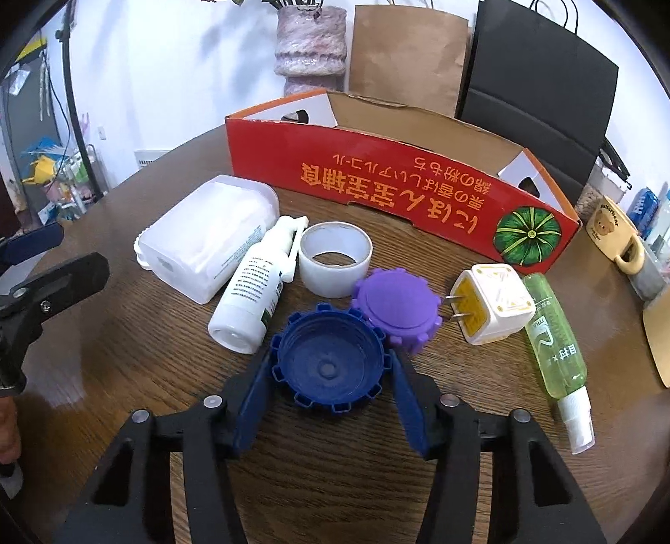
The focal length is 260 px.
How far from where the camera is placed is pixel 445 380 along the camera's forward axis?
12.2 cm

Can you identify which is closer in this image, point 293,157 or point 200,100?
point 293,157

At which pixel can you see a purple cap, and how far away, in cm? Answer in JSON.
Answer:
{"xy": [398, 305], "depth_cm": 13.3}

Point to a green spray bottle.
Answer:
(553, 339)

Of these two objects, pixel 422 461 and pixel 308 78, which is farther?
pixel 308 78

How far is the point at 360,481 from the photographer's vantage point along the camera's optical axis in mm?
86

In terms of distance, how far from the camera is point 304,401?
0.325 feet

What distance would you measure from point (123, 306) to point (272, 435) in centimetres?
13.5

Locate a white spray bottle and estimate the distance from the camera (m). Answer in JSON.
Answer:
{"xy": [254, 288], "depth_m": 0.123}

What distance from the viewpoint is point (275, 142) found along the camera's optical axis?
199 mm

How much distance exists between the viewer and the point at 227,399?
7.4 cm

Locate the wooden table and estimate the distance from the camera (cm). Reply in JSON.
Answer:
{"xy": [124, 335], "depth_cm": 12.1}

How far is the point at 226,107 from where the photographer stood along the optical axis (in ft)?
1.814

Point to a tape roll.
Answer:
[335, 263]

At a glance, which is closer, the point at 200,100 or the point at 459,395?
the point at 459,395

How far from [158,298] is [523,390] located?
24.4cm

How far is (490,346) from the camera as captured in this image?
0.137 m

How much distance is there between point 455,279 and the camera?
173 mm

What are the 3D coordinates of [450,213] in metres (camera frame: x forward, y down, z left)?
(0.183, -0.046, -0.090)

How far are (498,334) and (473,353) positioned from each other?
0.020m

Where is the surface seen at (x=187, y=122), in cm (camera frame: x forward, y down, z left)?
(62.3, -48.2, 46.4)

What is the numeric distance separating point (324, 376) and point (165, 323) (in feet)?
0.337

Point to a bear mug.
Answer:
(617, 234)
